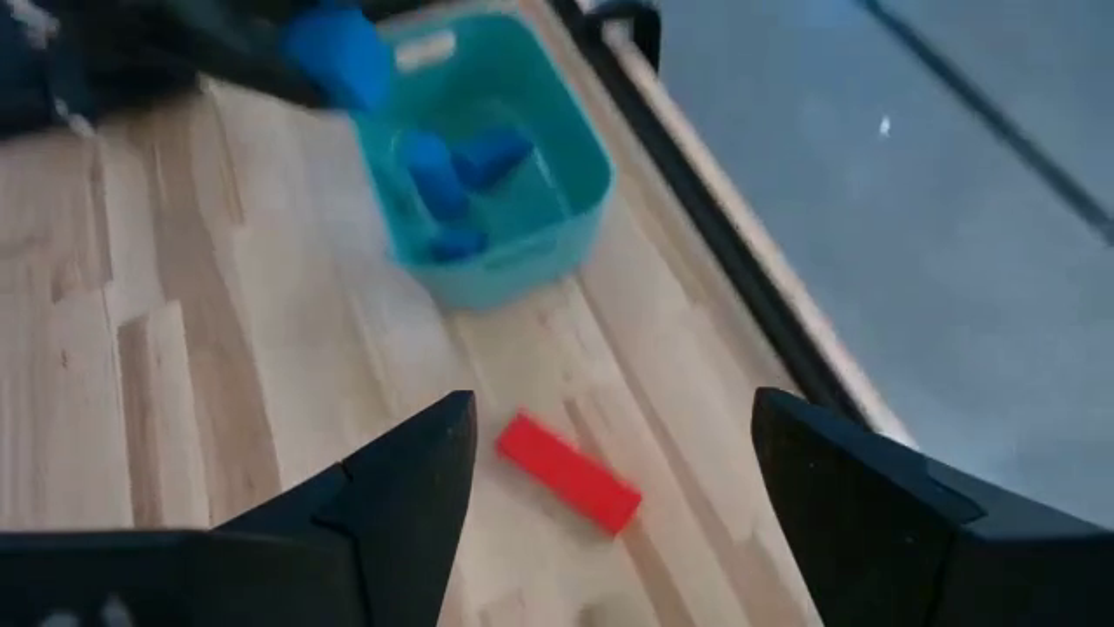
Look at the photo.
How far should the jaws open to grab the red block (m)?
About 0.030 m across.
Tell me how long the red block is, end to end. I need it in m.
Probably 0.093 m.
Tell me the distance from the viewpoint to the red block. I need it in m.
0.331 m or so.
